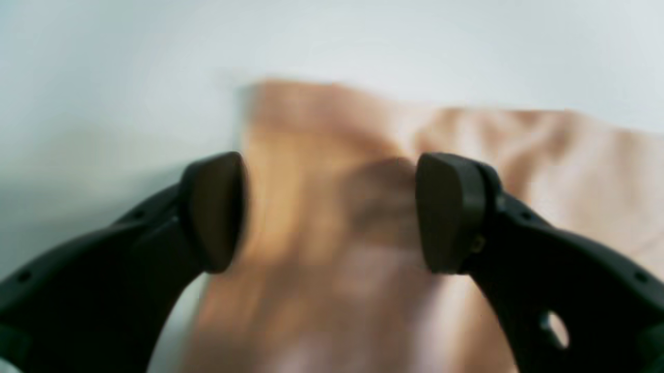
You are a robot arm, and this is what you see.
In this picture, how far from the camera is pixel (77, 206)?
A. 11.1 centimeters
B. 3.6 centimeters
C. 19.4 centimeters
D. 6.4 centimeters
A
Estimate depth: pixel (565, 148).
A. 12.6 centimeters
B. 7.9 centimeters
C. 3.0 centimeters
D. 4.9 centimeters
A
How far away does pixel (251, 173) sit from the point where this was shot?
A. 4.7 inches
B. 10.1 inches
A
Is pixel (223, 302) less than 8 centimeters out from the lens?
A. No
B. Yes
A
